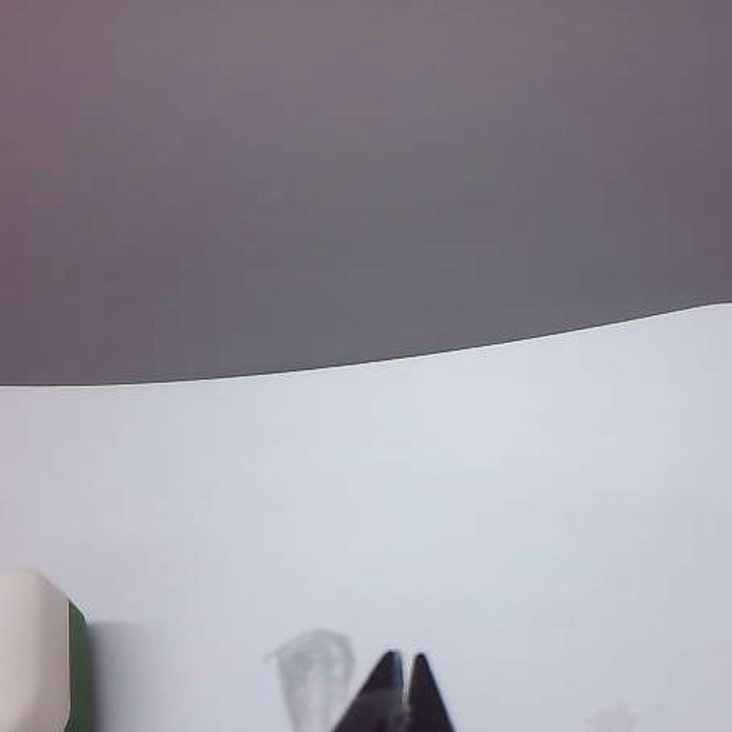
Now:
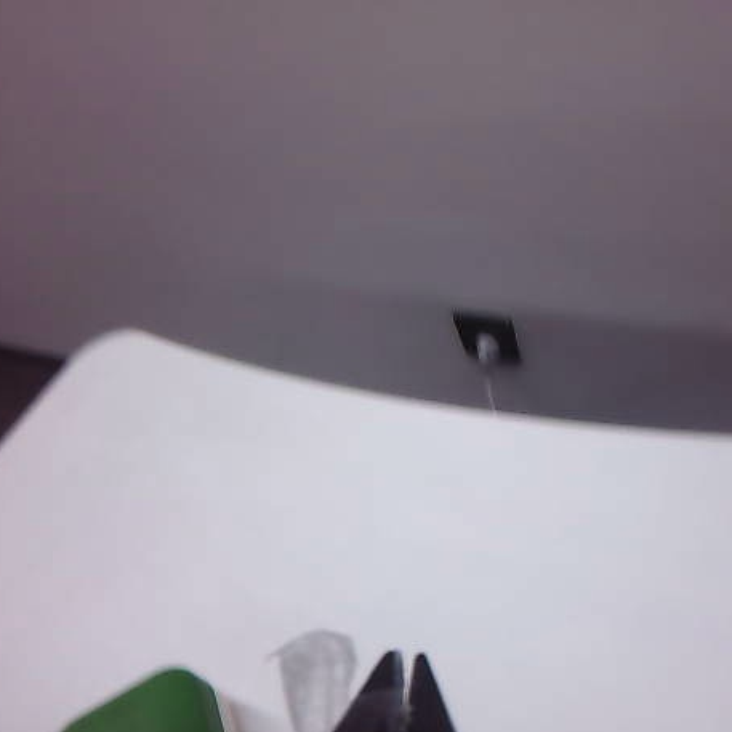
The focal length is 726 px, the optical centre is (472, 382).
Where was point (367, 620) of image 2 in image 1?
[185, 564]
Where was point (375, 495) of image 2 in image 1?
[195, 458]
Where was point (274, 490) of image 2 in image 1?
[83, 481]
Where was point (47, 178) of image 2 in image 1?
out of view
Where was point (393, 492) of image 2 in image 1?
[214, 451]
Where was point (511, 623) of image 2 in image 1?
[341, 525]
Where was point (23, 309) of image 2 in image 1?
out of view
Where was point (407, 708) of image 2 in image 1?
on the gripper
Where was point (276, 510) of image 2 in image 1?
[84, 497]
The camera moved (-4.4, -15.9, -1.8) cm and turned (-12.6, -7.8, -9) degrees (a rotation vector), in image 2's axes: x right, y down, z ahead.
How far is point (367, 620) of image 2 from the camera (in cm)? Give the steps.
Same point in image 1: (185, 564)
Lens distortion: small
Without the rotation = (185, 564) rotated by (12.6, 7.8, 9) degrees = (288, 361)
Shift in y = 361 − 620 = -259 px
Pixels from centre = 361 − 382 = -21 px
Depth = (focal length × move down − pixels from centre × move ahead) / shift = (726 × (-15.9) − (-21) × (-1.8)) / (-259) = (-11543.4 − 37.8) / (-259) = -11581.2 / (-259) = 44.7 cm
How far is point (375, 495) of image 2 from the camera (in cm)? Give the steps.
Same point in image 1: (195, 458)
Lens distortion: small
Without the rotation = (195, 458) rotated by (12.6, 7.8, 9) degrees = (306, 263)
Shift in y = 263 − 495 = -232 px
Pixels from centre = 263 − 382 = -119 px
Depth = (focal length × move down − pixels from centre × move ahead) / shift = (726 × (-15.9) − (-119) × (-1.8)) / (-232) = (-11543.4 − 214.2) / (-232) = -11757.6 / (-232) = 50.7 cm
